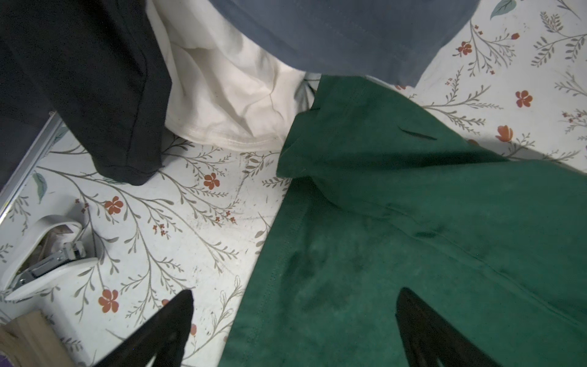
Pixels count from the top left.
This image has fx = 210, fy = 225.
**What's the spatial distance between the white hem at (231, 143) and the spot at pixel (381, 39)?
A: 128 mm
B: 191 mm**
A

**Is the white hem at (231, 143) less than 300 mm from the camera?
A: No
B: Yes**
B

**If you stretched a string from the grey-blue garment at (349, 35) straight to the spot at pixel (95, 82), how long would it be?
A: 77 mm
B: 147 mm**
B

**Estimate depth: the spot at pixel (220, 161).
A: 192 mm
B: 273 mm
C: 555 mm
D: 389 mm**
A

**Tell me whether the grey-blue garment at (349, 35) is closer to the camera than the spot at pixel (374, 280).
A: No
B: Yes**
B

